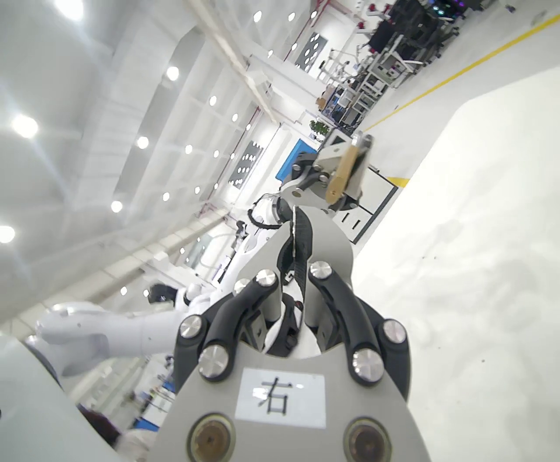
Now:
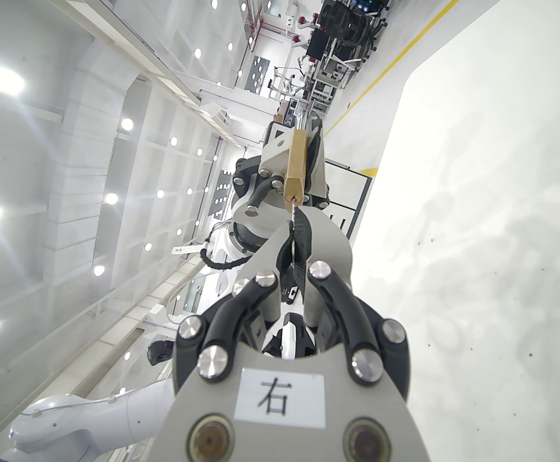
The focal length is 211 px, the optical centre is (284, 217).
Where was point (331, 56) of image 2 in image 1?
[393, 52]
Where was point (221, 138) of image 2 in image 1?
[259, 108]
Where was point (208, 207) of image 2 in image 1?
[230, 173]
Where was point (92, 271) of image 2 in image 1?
[109, 205]
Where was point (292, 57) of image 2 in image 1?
[351, 42]
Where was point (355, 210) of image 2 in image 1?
[372, 214]
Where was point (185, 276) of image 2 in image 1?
[193, 233]
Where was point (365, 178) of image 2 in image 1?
[391, 186]
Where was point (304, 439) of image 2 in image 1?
on the gripper
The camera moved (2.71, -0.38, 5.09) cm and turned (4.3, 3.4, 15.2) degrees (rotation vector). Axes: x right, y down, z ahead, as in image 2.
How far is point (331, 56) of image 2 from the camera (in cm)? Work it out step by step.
Match in image 1: (393, 52)
Lens distortion: too large to triangulate
Depth by eye ≈ 408.2 cm
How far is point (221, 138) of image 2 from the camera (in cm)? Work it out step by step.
Match in image 1: (259, 108)
Lens distortion: small
Without the rotation = (259, 108) rotated by (-4.3, -3.4, -15.2) degrees = (222, 138)
Shift in x = 222 - 221 = 1 px, too small to triangulate
Depth by eye ≈ 634.1 cm
